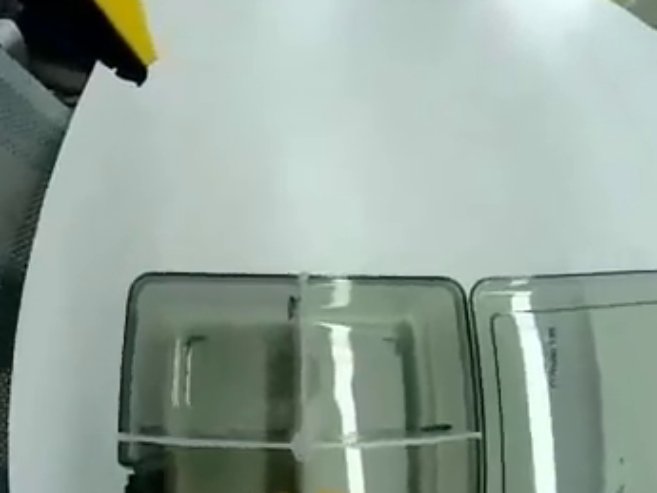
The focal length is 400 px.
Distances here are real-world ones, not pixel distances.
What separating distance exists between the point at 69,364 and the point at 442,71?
30.0cm

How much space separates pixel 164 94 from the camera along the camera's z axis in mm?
226

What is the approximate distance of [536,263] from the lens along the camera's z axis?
0.21 metres

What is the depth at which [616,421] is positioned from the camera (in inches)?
4.81

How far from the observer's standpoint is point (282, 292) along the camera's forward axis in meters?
0.14

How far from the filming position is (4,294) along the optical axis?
16.6 cm

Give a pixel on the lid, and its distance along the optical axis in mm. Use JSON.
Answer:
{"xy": [600, 444], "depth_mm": 120}

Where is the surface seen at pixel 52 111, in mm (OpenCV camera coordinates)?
(-170, -95, 202)

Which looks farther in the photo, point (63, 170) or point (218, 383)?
point (63, 170)

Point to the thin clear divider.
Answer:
(299, 442)

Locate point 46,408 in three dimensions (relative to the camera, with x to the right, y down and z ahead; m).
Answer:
(-0.126, 0.068, 0.137)

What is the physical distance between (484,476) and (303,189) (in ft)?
0.51

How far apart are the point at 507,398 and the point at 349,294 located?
7.2 cm

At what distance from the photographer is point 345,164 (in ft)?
0.71

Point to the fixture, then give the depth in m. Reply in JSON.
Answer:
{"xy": [200, 377], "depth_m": 0.154}

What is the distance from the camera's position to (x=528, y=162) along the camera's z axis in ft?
0.80

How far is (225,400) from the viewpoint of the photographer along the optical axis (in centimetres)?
15.1

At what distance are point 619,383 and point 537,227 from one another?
0.11 metres

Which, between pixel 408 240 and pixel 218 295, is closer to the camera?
pixel 218 295
